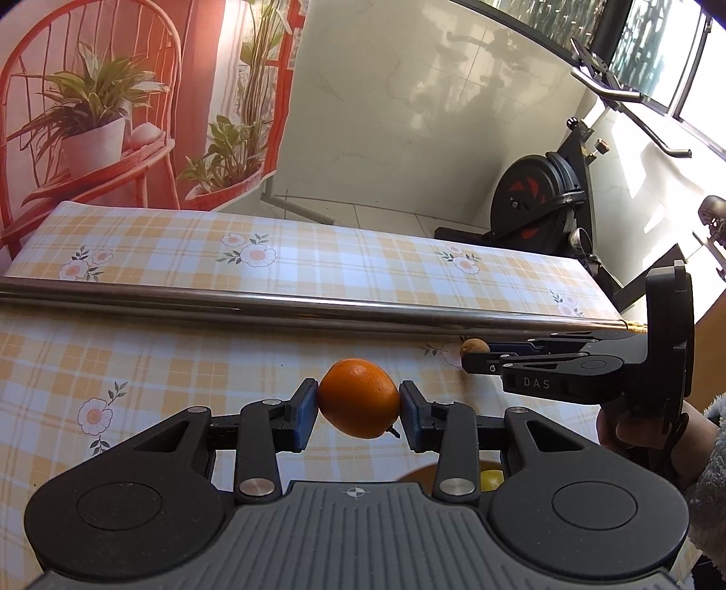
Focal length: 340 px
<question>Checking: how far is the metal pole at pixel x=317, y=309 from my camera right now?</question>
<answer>28.2 cm</answer>
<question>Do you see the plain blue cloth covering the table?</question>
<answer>The table covering isn't plain blue; it's a pale yellow and white check with flowers on it.</answer>
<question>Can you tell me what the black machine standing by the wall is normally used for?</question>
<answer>It looks like an exercise bike, which is used for working out by pedalling indoors.</answer>
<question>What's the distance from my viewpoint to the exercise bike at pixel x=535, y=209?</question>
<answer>108.9 cm</answer>
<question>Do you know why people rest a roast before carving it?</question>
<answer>Resting lets the juices settle back into the meat, so less runs out when it's cut.</answer>
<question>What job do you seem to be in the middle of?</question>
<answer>Picking up and moving fruit</answer>
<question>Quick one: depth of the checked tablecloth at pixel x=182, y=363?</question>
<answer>24.0 cm</answer>
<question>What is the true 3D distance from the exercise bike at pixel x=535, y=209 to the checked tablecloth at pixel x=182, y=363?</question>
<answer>123.0 cm</answer>
